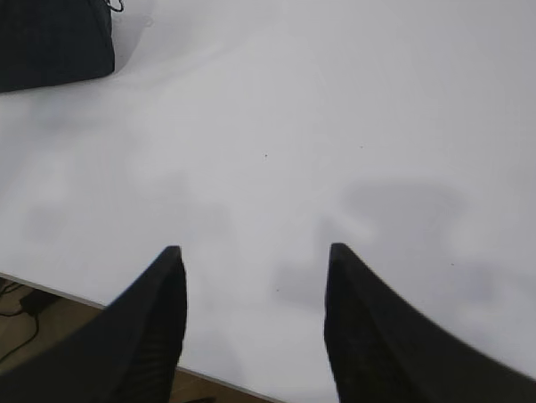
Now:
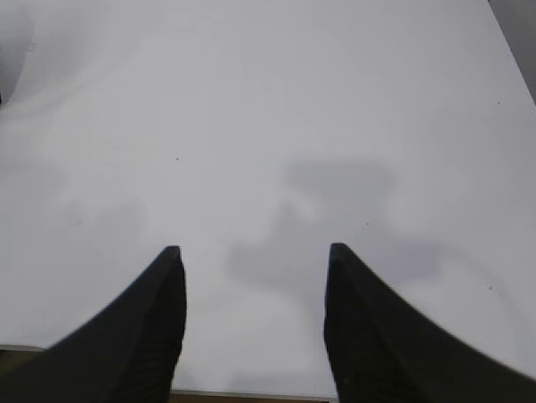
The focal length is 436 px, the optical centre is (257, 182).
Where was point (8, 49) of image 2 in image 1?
[129, 22]
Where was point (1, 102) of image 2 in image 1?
[114, 69]
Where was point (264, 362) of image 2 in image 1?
[317, 376]
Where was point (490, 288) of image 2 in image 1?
out of view
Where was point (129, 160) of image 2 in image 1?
[220, 147]
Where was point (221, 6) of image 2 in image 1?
[336, 10]
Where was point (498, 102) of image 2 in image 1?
out of view
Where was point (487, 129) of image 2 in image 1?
out of view
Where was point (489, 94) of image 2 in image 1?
out of view
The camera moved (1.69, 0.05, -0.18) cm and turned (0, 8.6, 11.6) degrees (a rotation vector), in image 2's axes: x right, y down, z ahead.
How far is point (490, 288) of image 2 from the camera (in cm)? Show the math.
Same point in image 1: out of view, so can't triangulate
Depth ≈ 34.5 cm
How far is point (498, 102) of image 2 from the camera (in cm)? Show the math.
Same point in image 1: out of view, so can't triangulate
Depth ≈ 45.7 cm
